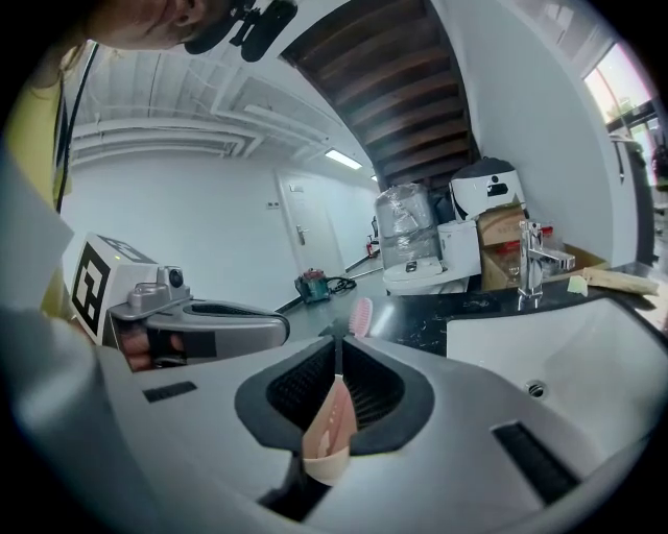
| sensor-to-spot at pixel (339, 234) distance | 11.1 feet |
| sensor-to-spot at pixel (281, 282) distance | 7.2 feet |
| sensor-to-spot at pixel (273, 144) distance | 6.8 feet |
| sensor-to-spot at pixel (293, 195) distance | 8.2 feet |
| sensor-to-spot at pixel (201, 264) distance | 4.6 feet |
